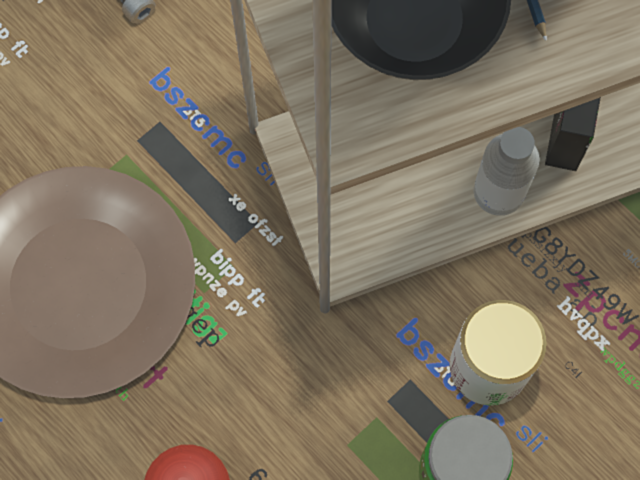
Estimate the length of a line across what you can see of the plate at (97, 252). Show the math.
True span ≈ 22.1 cm
Endpoints: (97, 167), (97, 393)
Span in pixels = 393 − 167 = 226 px
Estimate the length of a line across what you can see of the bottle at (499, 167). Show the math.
True span ≈ 4.7 cm
Endpoints: (482, 161), (531, 180)
Span in pixels = √((531 − 482)² + (180 − 161)²) = 53 px
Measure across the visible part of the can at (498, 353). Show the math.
True span ≈ 7.1 cm
Endpoints: (459, 334), (534, 371)
Span in pixels = √((534 − 459)² + (371 − 334)²) = 84 px
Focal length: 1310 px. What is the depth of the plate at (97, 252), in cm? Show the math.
Distance = focal length × true span / span in pixels = 1310 × 22.1 / 226 = 128.1 cm
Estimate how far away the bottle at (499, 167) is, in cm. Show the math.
Distance = focal length × true span / span in pixels = 1310 × 4.7 / 53 = 116.2 cm
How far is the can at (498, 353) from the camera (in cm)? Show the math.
Distance = focal length × true span / span in pixels = 1310 × 7.1 / 84 = 110.7 cm
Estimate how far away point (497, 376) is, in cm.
111.0
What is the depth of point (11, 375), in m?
1.206
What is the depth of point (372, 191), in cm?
126.0
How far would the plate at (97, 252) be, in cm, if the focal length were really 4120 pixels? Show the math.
Distance = focal length × true span / span in pixels = 4120 × 22.1 / 226 = 402.9 cm
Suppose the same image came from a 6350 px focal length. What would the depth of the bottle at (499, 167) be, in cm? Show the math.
Distance = focal length × true span / span in pixels = 6350 × 4.7 / 53 = 563.1 cm
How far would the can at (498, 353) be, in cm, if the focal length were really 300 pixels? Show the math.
Distance = focal length × true span / span in pixels = 300 × 7.1 / 84 = 25.4 cm
